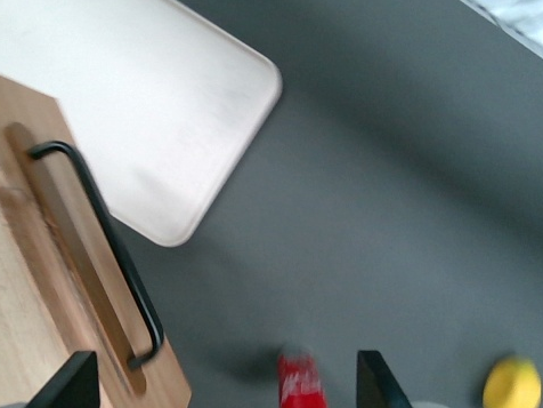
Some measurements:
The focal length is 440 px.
How far is pixel 509,340 from me, looking through this camera? Use centimetres. Answer in JSON.
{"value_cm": 58.6}
How far is pixel 88,256 from me, looking through this camera? Use centimetres. Answer in JSON.
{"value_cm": 30.1}
What's the camera depth reading for pixel 378,61? Use centimetres. Answer in JSON.
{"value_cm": 55.0}
What is the depth value of pixel 461,208? Use centimetres. Answer in JSON.
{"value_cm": 56.9}
What's the additional depth of pixel 366,274 compared with pixel 23,345? Use centimetres. Answer in JSON.
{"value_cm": 22.3}
